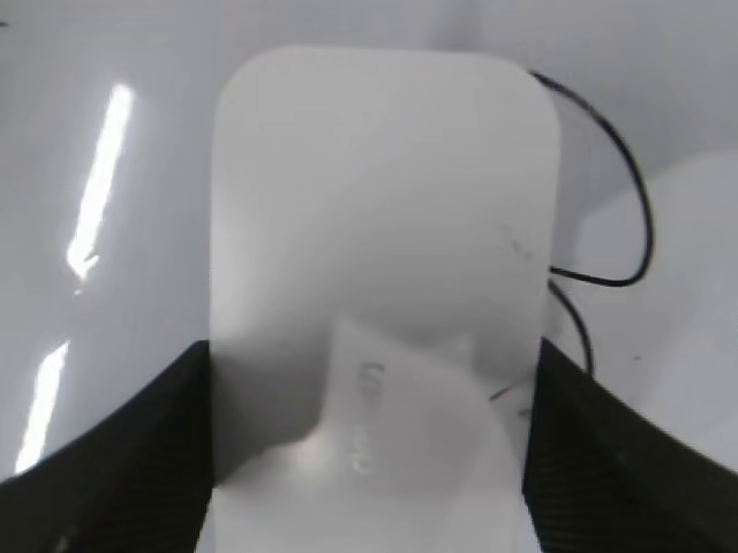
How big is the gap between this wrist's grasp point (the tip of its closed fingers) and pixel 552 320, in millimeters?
68

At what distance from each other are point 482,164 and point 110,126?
0.128 m

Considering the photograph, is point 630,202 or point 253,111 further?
point 630,202

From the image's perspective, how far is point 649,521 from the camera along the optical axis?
0.065 metres

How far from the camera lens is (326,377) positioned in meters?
0.101

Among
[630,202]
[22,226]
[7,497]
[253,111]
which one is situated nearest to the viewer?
[7,497]

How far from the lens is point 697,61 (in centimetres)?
14.5

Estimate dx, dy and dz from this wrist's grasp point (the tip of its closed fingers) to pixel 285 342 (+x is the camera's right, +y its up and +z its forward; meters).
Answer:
(-0.014, 0.010, -0.020)

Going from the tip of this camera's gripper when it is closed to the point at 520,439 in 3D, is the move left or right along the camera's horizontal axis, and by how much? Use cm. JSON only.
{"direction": "right", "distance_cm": 2.8}

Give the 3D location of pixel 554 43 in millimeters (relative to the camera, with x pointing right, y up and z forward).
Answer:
(48, 55, 148)

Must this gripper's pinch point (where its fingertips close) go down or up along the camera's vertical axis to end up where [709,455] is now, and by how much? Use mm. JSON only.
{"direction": "down", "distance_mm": 32}

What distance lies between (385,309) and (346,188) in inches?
0.87

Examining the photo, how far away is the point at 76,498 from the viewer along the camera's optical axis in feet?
0.215

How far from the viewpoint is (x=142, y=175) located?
0.176 meters

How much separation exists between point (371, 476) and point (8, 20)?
17.1 centimetres

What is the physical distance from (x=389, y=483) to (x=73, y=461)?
2.12 inches

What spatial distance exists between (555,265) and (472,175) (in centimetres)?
7.5

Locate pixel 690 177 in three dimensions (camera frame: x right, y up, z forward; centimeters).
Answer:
(8.3, 2.0, 15.0)

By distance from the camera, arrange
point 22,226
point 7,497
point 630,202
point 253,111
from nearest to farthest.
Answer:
point 7,497 < point 253,111 < point 630,202 < point 22,226

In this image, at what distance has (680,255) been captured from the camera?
0.504ft

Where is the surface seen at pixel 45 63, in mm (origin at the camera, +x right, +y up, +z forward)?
(-99, 58, 173)

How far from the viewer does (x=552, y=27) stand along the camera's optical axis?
0.148 m

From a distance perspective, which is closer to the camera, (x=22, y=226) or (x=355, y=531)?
(x=355, y=531)

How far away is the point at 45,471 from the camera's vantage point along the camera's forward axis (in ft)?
0.236

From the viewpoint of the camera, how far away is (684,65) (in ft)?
0.476

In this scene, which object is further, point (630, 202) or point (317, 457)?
point (630, 202)
